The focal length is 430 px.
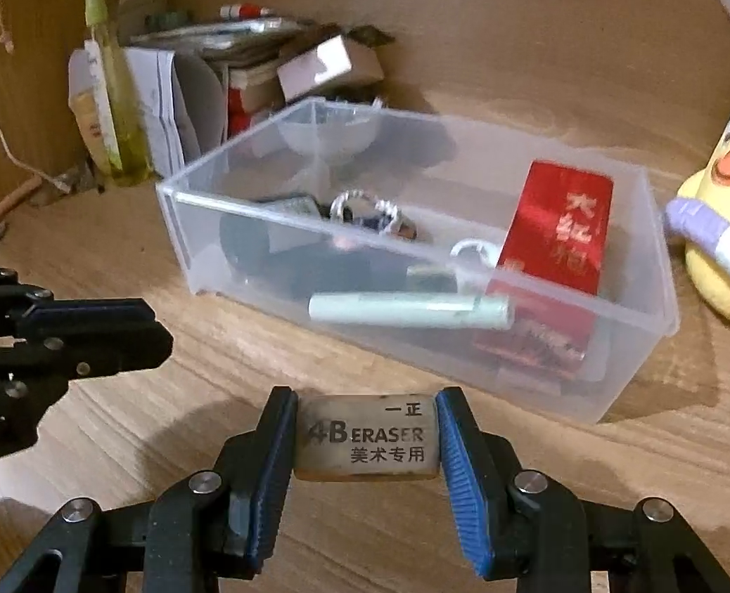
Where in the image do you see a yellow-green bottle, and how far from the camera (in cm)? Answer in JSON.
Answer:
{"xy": [113, 102], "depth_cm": 33.3}

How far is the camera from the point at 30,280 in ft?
0.916

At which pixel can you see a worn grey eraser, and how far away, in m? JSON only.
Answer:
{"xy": [366, 439], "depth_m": 0.113}

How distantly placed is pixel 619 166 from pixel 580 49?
12.8 centimetres

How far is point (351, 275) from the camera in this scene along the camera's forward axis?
195 millimetres

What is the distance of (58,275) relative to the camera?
28.4 cm

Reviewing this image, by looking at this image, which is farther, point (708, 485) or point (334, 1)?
point (334, 1)

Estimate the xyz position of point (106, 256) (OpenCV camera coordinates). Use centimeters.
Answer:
(-20.5, -3.2, 30.1)

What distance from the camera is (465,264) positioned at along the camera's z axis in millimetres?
163

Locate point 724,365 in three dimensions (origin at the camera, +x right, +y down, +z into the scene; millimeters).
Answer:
(231, 44, 205)

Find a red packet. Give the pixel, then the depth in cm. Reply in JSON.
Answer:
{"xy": [560, 227], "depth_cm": 22.0}

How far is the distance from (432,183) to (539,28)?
0.560 ft

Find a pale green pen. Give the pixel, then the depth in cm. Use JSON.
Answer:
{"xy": [405, 311], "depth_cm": 19.5}

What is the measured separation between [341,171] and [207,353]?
0.192 metres

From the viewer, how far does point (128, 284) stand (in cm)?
27.3

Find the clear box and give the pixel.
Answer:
[202,227]

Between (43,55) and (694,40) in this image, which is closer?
(694,40)

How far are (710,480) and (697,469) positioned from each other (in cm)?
1.1

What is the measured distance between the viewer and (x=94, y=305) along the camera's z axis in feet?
0.466

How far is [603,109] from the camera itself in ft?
1.008

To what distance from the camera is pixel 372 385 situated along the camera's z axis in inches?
8.34

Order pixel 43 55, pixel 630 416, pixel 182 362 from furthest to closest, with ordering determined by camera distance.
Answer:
pixel 43 55 > pixel 182 362 > pixel 630 416
